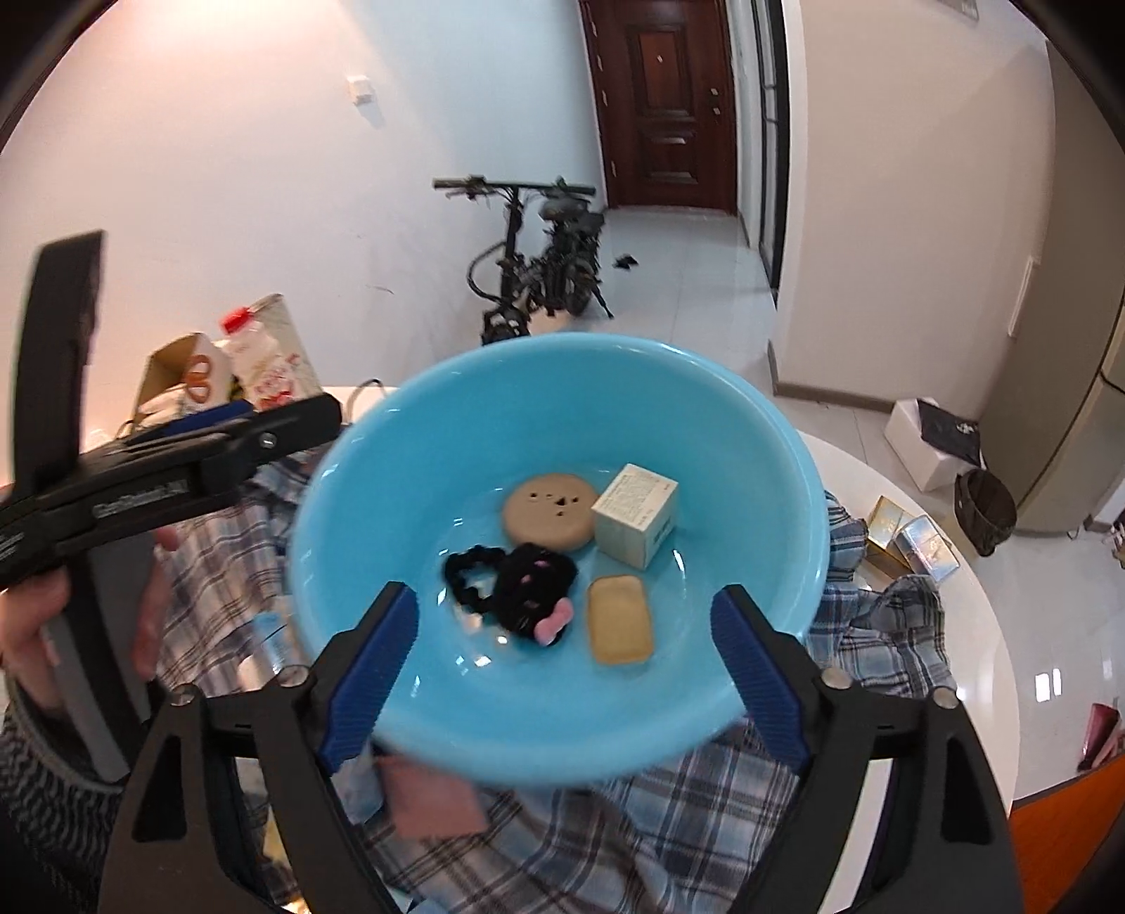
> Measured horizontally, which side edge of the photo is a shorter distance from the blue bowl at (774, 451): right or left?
right
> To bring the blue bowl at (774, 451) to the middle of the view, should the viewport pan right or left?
right
